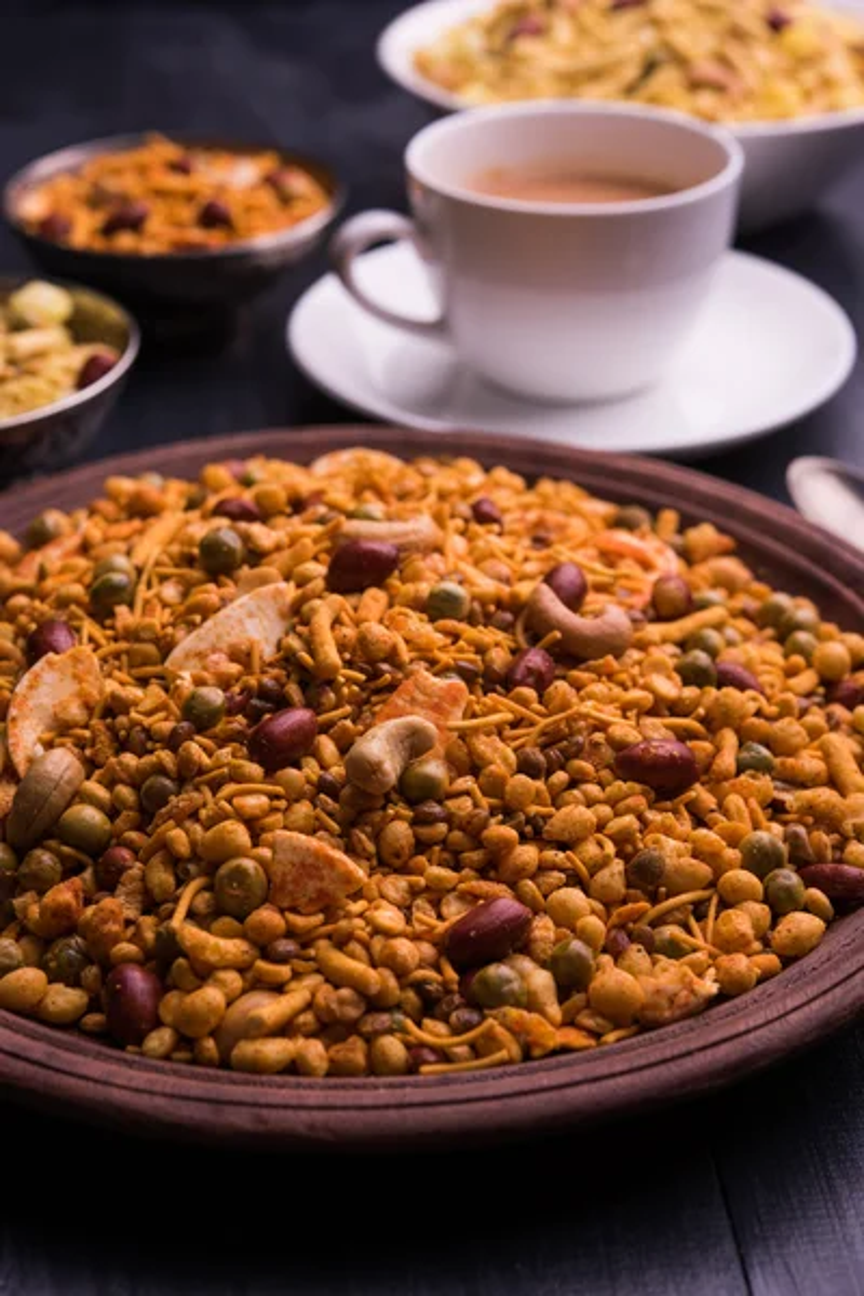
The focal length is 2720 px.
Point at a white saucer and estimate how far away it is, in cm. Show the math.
Location: (681, 417)
Edge pixels: (297, 357), (849, 370)
Size in the image = sqrt((849 - 297)^2 + (370 - 357)^2) = 552 px
Real size: about 14.6 cm
Depth = focal length * real size / size in the image = 2720 * 14.6 / 552 = 71.9 cm
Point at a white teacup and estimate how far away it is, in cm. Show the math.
Location: (560, 253)
Edge pixels: (340, 271), (733, 223)
Size in the image = sqrt((733 - 340)^2 + (271 - 223)^2) = 396 px
Real size: about 10.0 cm
Depth = focal length * real size / size in the image = 2720 * 10.0 / 396 = 68.7 cm
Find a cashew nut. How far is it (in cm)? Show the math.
Location: (579, 627)
Edge pixels: (528, 608), (629, 644)
Size in the image = sqrt((629 - 528)^2 + (644 - 608)^2) = 107 px
Real size: about 2.2 cm
Depth = focal length * real size / size in the image = 2720 * 2.2 / 107 = 55.9 cm
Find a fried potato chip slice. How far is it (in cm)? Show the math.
Location: (238, 627)
Edge pixels: (167, 664), (290, 601)
Size in the image = sqrt((290 - 167)^2 + (664 - 601)^2) = 138 px
Real size: about 2.7 cm
Depth = focal length * real size / size in the image = 2720 * 2.7 / 138 = 53.2 cm
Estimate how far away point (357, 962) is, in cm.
49.7
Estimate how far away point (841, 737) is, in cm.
54.7
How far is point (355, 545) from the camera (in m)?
0.55
